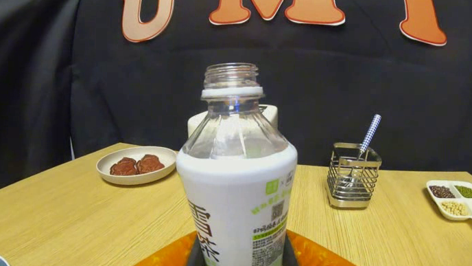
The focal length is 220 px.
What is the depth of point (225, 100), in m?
0.095
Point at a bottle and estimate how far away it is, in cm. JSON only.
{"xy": [237, 155], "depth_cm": 8.6}
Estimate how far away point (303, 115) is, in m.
0.475
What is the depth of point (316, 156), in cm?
49.5
